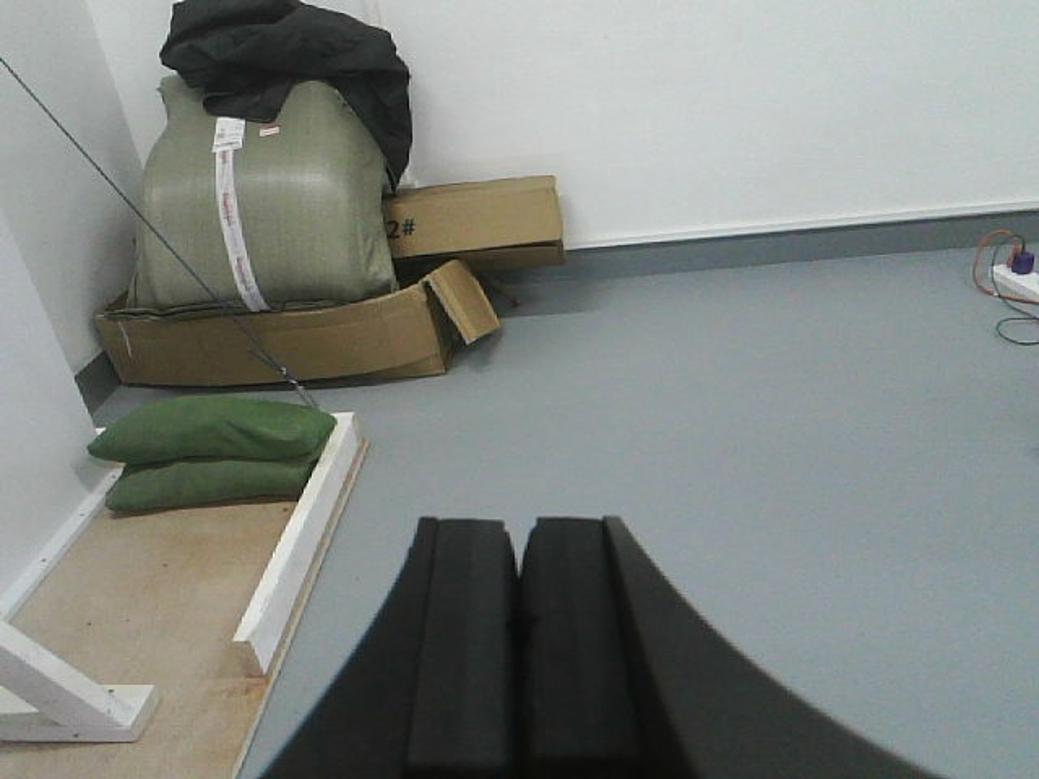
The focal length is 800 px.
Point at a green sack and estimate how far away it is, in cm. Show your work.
Position in the image: (192, 426)
Endpoints: (104, 431), (334, 425)
Span in pixels = sqrt((334 - 104)**2 + (431 - 425)**2) = 230 px
True span ~ 45.6 cm
Depth = focal length * true span / span in pixels = 800 * 45.6 / 230 = 158.6 cm
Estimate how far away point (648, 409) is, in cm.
182.6
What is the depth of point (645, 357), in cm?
204.1
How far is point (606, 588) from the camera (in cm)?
11.7
